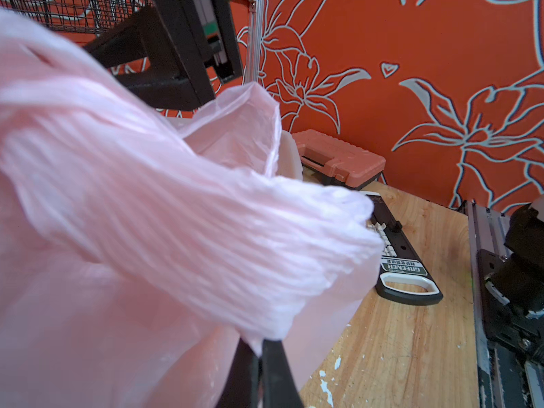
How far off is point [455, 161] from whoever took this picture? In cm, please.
Estimated at 61.3 centimeters.

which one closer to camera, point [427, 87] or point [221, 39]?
point [221, 39]

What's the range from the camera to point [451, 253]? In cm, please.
I'd estimate 45.4 centimeters.

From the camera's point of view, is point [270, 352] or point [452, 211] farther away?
Point [452, 211] is further away.

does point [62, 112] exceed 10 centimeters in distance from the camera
no

